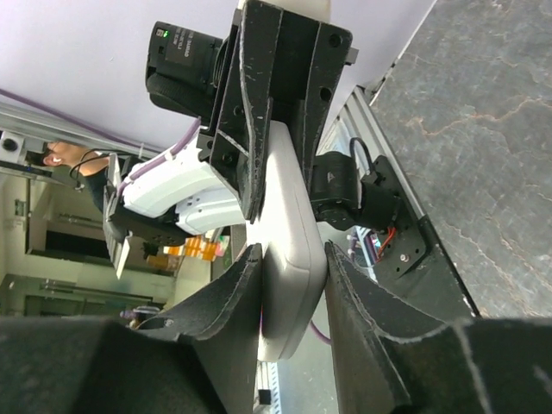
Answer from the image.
Point <88, 228> appears at a camera distance of 4.822 m.
Relative to the camera, point <432, 284> sits at a depth of 0.431 m.
Point <237, 48> lies at roughly 0.214 m from the camera.
In this image, the depth of point <377, 190> is roughly 0.498 m.
Point <247, 95> appears at a camera distance of 0.196 m.
In camera coordinates, point <373, 33> has a depth of 0.659 m.
The camera is separated from point <325, 329> by 0.626 m.
Point <325, 329> lies at a distance from point <432, 284> of about 0.248 m.
